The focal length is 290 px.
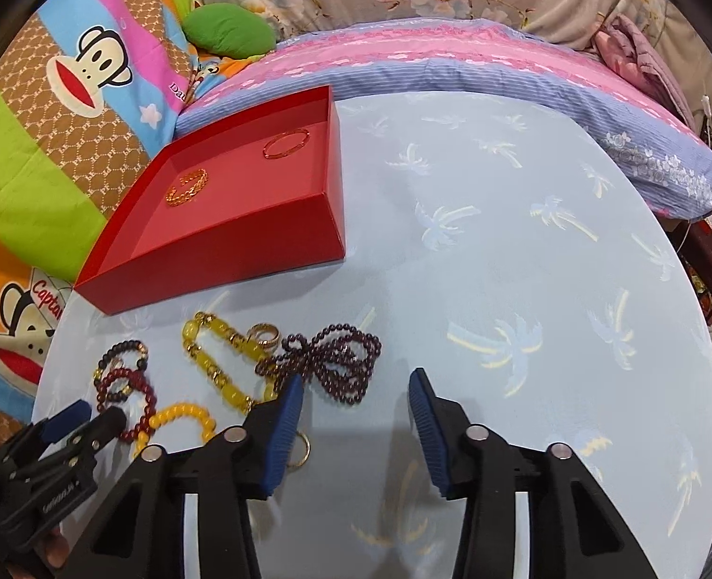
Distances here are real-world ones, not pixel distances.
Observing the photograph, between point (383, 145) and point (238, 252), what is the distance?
17.7cm

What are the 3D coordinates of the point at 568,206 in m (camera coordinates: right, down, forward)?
(0.162, -0.067, 0.174)

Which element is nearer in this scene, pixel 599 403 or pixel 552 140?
pixel 599 403

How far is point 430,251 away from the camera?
172 millimetres

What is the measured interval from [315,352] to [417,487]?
83 millimetres

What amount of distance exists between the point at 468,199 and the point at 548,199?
66 millimetres

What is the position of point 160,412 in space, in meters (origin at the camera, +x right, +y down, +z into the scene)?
(-0.122, 0.074, 0.139)

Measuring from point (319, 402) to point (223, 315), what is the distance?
89 mm

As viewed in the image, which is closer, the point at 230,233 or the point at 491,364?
the point at 491,364

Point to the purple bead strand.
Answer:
(337, 362)

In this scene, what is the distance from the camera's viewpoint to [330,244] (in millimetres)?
166

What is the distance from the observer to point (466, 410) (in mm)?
118

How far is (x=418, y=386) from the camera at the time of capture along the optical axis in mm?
104

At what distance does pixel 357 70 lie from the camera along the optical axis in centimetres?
36.7

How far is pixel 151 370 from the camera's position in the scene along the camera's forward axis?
0.534 feet

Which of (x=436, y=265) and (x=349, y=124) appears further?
(x=349, y=124)

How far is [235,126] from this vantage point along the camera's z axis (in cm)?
30.4

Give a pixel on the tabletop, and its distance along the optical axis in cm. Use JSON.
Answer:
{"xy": [497, 225], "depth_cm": 17.4}

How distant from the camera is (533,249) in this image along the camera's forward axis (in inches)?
6.24
